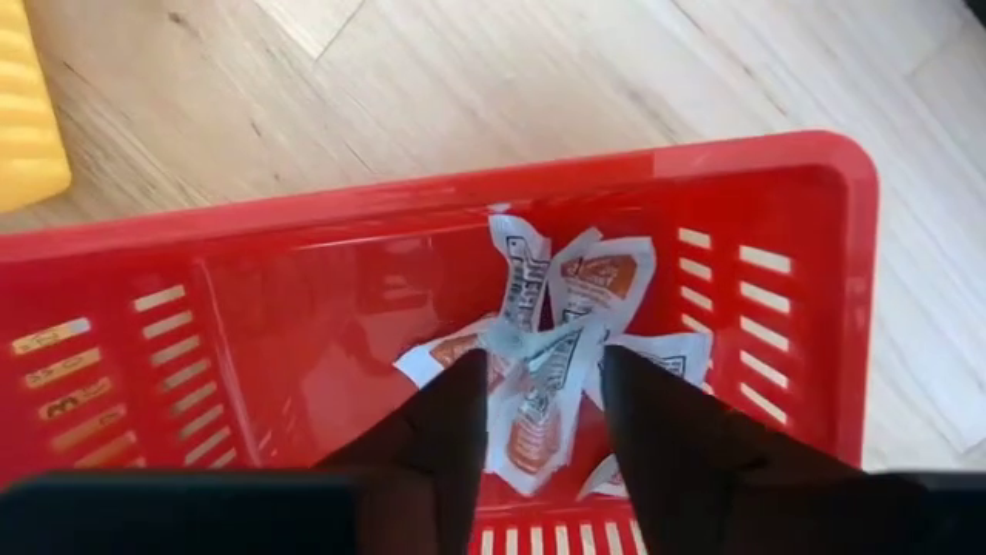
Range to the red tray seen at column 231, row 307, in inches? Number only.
5.4
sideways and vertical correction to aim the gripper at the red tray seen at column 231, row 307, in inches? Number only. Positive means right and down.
(-3.3, +0.0)
